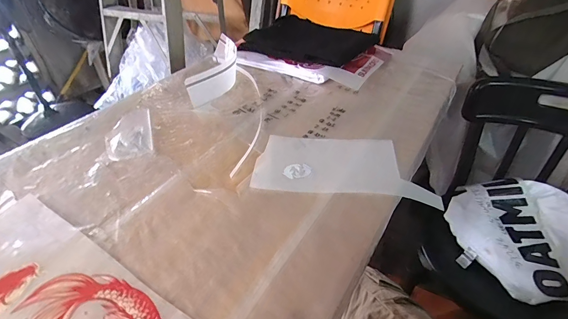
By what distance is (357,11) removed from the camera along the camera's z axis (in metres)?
1.253

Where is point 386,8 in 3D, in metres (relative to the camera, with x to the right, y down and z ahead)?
(0.387, -0.567, 1.172)

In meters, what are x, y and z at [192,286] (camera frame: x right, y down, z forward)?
(-0.097, 0.135, 0.341)

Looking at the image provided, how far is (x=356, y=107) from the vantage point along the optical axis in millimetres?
592

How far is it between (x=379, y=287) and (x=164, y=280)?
44.0cm

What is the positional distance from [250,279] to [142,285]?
0.114 meters

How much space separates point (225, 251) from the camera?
37.2 cm

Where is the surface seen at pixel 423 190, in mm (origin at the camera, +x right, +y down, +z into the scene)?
(199, 43, 443)

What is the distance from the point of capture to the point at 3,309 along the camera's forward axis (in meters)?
0.328

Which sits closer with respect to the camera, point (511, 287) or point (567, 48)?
point (511, 287)

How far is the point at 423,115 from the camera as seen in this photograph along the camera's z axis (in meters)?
0.567

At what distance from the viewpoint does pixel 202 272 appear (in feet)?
1.158

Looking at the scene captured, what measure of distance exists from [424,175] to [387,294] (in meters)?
0.511

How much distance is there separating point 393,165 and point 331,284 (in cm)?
21.1

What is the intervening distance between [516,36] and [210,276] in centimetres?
92.0

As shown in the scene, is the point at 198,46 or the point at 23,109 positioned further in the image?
the point at 23,109

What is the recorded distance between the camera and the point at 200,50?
4.783ft

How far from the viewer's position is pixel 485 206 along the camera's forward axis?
2.542ft

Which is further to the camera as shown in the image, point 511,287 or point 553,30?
point 553,30

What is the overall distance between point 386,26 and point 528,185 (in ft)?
2.558

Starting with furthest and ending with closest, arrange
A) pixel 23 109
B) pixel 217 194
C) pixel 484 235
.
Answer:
pixel 23 109 > pixel 484 235 > pixel 217 194

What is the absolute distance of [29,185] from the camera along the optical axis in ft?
1.532

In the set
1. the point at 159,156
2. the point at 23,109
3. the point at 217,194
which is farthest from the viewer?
the point at 23,109
